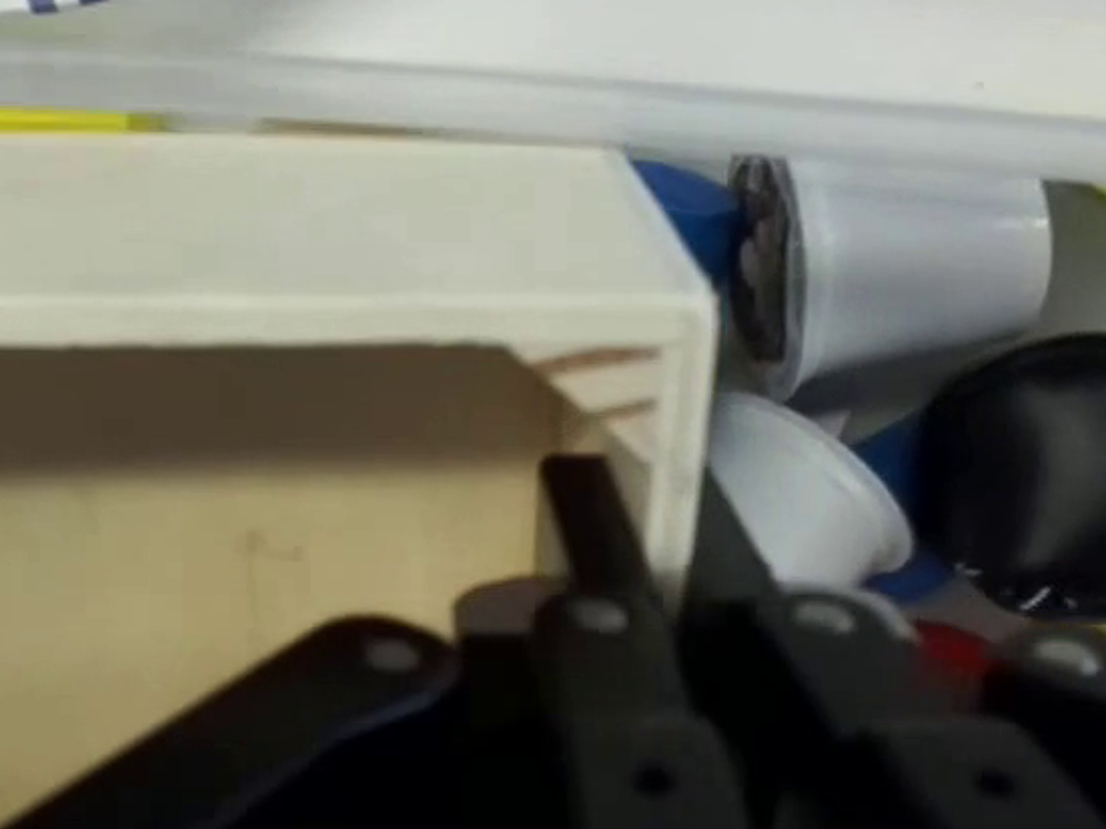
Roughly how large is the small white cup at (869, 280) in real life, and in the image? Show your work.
Actual size ≈ 5.2 cm
Endpoints: (744, 280), (1046, 280)
Size in pixels = 1046 − 744 = 302 px
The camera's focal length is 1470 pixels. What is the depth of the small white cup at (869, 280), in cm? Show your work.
Depth = focal length × actual size ÷ size in pixels = 1470 × 5.2 ÷ 302 = 25.3 cm
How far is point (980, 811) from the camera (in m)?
0.094
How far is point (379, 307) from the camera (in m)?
0.138
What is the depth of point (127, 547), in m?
0.213
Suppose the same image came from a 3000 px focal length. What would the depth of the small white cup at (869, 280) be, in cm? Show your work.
Depth = focal length × actual size ÷ size in pixels = 3000 × 5.2 ÷ 302 = 51.7 cm
